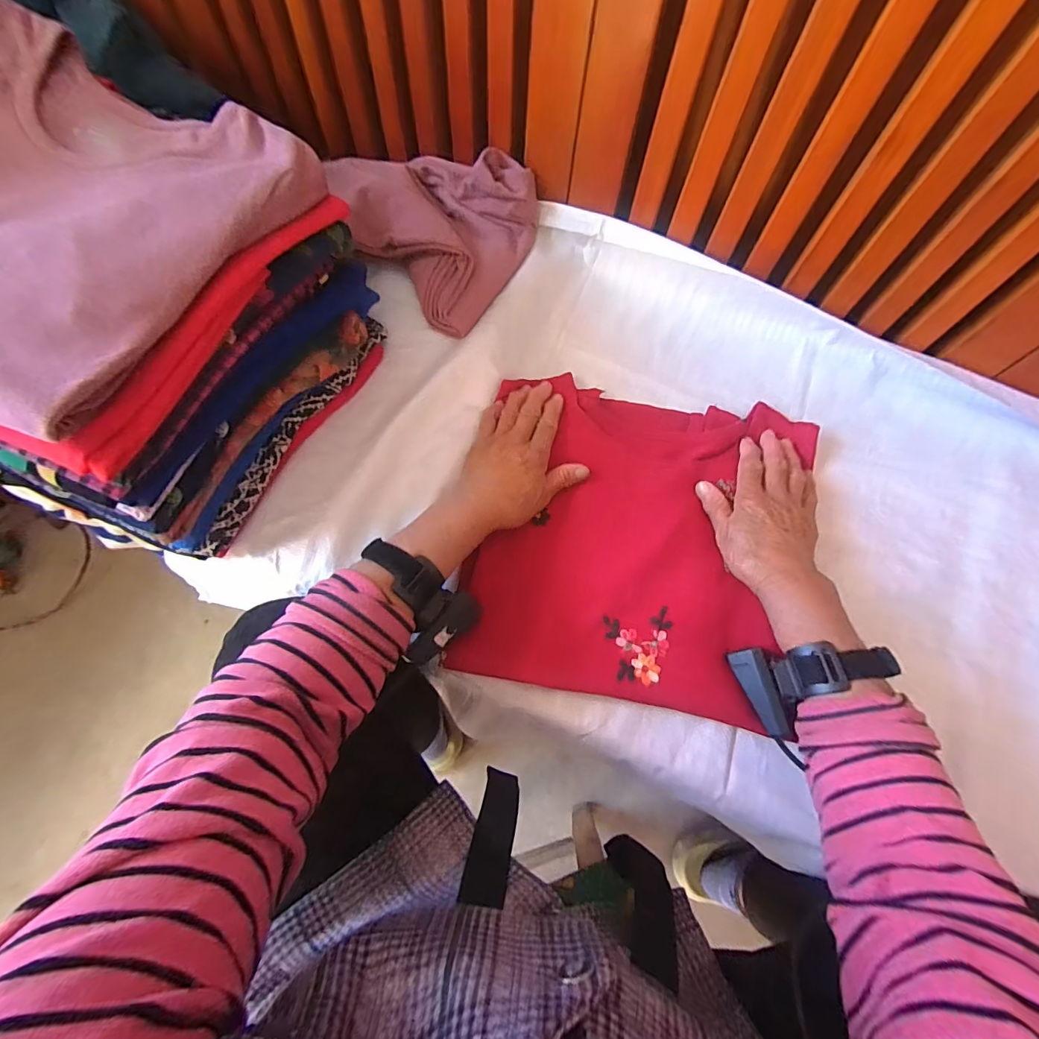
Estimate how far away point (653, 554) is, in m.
0.420
